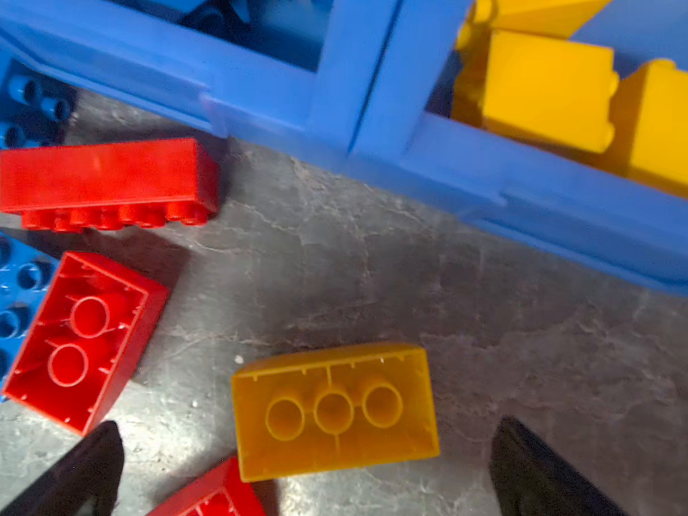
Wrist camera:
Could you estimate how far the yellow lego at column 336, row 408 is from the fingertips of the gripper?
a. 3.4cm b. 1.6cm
a.
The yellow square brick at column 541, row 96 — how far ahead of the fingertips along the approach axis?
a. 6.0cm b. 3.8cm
a.
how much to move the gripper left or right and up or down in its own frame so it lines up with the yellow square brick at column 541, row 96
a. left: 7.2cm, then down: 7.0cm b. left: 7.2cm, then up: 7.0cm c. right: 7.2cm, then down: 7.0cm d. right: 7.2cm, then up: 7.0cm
d.
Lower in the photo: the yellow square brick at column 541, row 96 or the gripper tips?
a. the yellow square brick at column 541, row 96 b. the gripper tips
b.
